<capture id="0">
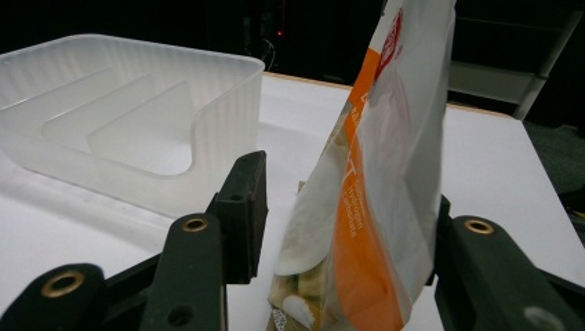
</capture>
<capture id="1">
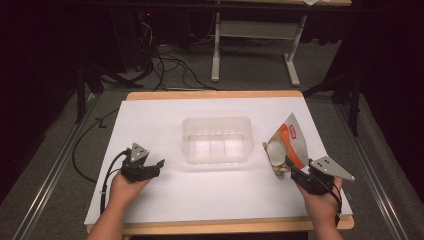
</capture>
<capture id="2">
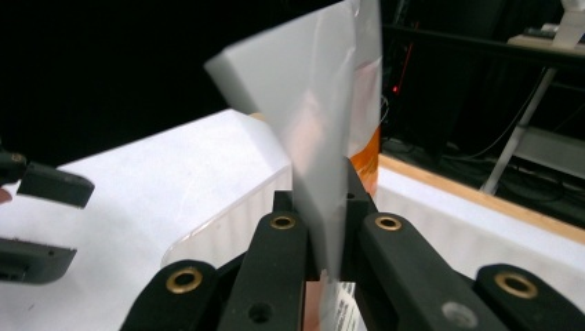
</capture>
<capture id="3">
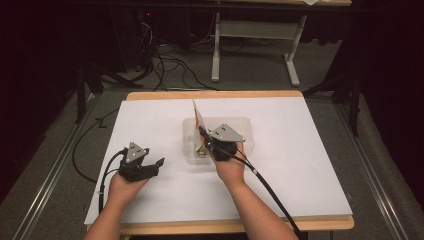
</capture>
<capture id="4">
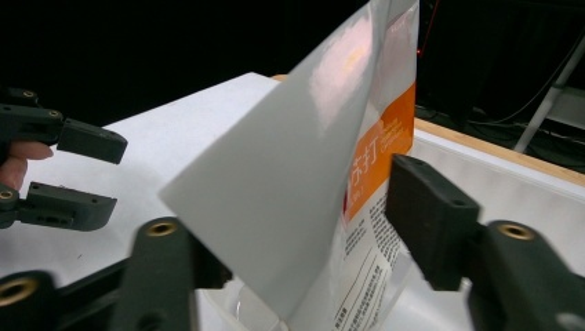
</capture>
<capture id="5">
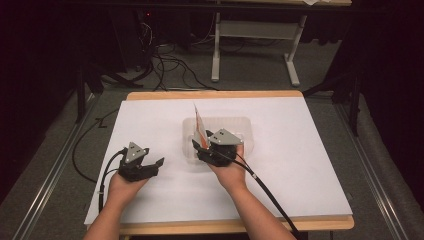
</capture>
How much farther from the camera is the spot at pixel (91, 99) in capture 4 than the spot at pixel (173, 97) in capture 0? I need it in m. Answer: 0.605 m.
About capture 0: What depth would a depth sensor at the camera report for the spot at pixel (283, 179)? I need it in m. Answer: 0.286 m.
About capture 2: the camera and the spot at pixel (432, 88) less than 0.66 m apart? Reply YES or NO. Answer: NO.
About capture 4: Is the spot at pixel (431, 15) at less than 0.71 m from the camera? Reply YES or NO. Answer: NO.
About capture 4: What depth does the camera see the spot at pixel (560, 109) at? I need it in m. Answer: 1.252 m.
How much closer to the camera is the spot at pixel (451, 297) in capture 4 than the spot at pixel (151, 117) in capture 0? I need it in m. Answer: 0.088 m.
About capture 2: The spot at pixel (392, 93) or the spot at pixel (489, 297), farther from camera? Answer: The spot at pixel (392, 93).
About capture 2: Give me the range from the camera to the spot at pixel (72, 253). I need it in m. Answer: 0.166 m.
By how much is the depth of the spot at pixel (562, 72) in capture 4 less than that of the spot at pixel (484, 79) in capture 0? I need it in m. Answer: 0.329 m.
